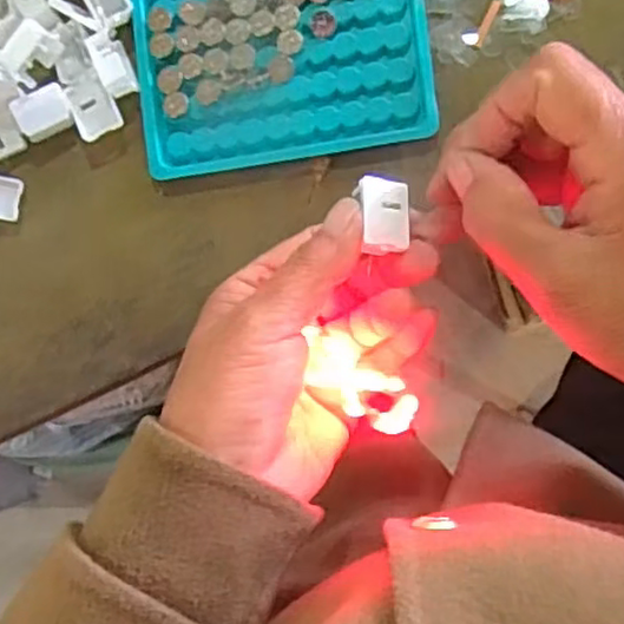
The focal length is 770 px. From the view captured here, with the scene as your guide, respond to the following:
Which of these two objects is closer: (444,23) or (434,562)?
(434,562)

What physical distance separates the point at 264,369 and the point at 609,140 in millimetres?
129

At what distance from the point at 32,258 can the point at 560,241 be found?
24.2cm

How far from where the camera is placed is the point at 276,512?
26.1cm

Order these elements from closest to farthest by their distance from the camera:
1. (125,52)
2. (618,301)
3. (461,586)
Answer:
(461,586), (618,301), (125,52)

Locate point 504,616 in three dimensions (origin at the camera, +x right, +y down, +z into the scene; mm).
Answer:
(52, 83, 202)

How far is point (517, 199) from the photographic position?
24.7cm

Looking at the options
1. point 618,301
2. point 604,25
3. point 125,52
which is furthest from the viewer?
point 125,52

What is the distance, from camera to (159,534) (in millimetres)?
249

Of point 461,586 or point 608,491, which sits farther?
point 608,491

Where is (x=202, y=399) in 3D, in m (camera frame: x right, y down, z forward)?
(-0.037, 0.030, 0.261)

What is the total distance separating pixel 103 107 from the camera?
352 mm

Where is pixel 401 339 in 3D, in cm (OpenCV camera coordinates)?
(3.5, 1.1, 30.0)

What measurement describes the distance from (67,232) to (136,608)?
18.9cm

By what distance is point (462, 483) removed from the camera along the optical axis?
35.8cm

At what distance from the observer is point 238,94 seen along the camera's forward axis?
34.8cm

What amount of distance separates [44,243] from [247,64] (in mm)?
125

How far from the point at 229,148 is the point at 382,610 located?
22.0 cm

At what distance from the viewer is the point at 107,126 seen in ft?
1.154

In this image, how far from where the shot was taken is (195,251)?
0.352 m

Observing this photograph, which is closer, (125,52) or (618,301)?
(618,301)

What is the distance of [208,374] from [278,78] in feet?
0.489

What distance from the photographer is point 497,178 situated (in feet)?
0.823
